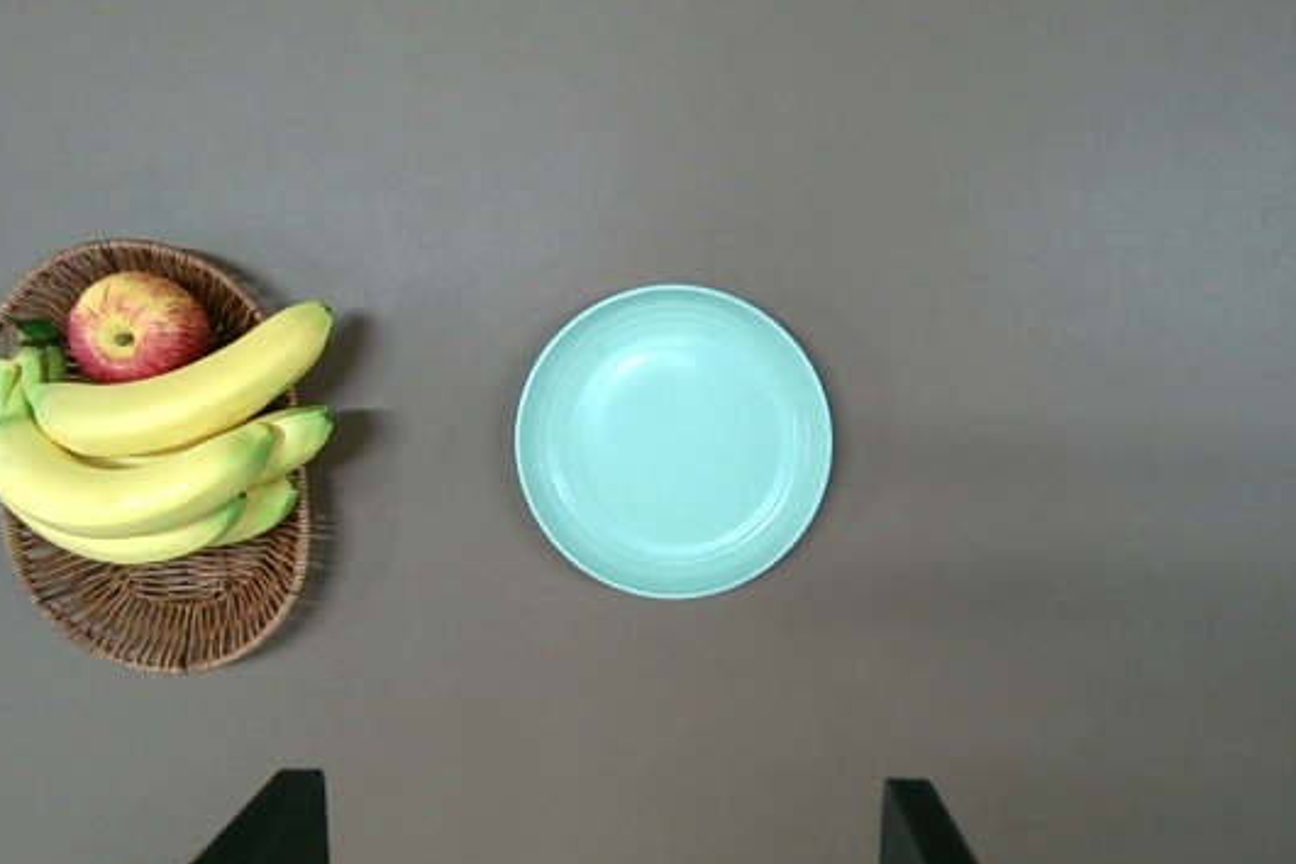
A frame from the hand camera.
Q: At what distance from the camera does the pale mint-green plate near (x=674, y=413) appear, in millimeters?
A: Close to 613 millimeters.
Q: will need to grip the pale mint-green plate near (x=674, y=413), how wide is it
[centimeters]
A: Something like 19.9 centimeters.
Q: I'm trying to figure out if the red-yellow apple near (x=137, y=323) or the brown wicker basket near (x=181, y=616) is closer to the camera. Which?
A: I'd say the red-yellow apple.
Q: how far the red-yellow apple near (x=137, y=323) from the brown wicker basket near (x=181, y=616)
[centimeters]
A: Roughly 20.8 centimeters in a straight line.
